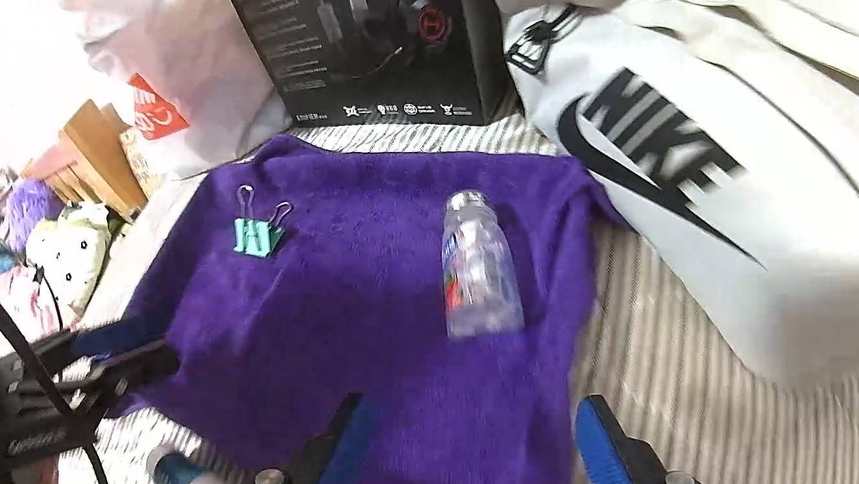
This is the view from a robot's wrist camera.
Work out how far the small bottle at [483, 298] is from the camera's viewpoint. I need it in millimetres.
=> 185
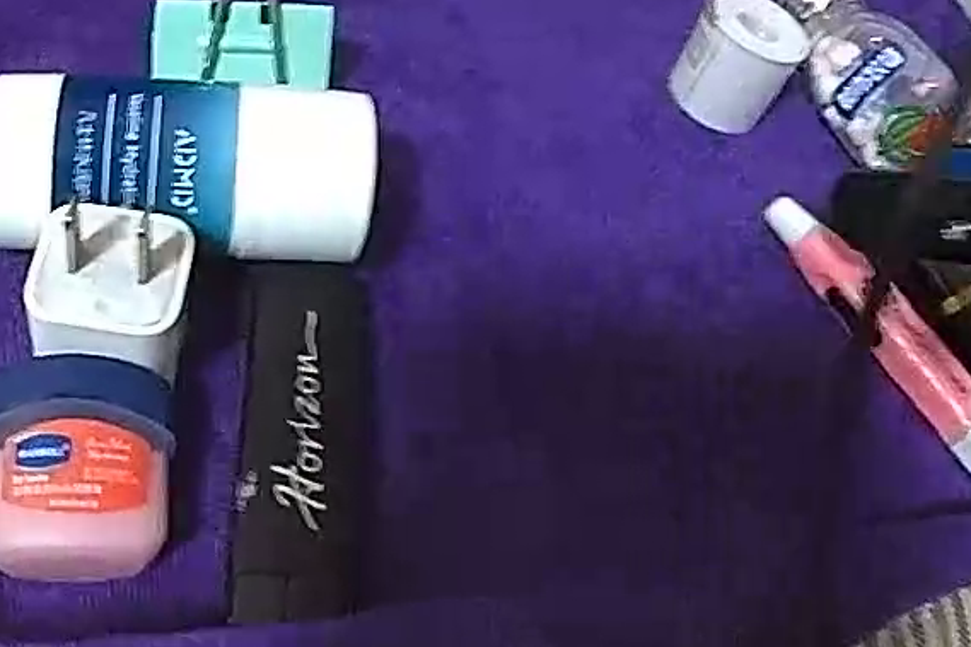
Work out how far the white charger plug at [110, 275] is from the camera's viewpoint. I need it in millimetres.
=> 178
